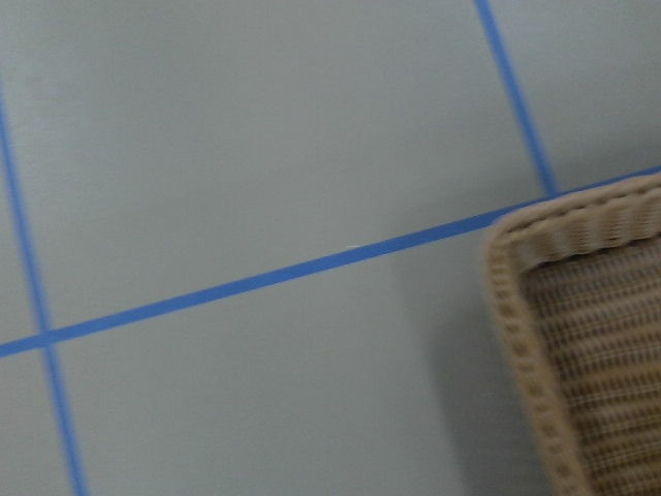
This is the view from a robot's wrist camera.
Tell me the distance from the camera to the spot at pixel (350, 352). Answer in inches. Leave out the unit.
13.7
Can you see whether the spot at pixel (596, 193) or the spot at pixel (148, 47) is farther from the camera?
spot at pixel (148, 47)
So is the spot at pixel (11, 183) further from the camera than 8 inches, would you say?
Yes.
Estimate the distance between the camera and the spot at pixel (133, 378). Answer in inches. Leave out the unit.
14.4
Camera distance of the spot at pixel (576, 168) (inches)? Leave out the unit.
13.9
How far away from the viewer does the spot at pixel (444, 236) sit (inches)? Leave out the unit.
13.9
